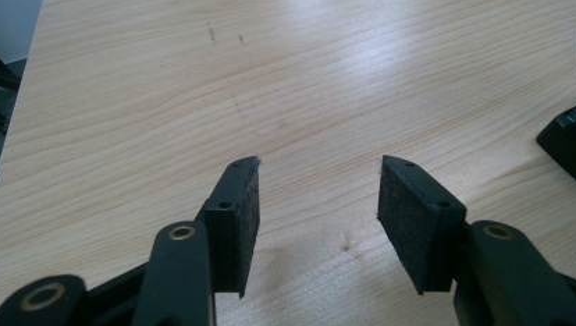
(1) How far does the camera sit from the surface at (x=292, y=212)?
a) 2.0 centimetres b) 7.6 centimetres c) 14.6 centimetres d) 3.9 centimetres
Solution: c
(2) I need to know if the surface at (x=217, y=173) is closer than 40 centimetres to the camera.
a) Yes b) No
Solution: a
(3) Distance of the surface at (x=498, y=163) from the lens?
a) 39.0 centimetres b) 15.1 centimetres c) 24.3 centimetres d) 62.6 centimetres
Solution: b
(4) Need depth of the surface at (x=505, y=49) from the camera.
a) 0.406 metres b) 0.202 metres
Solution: b
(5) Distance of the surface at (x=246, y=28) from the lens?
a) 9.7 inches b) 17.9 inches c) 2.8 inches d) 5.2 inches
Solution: a
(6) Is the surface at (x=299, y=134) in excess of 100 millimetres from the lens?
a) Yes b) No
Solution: a
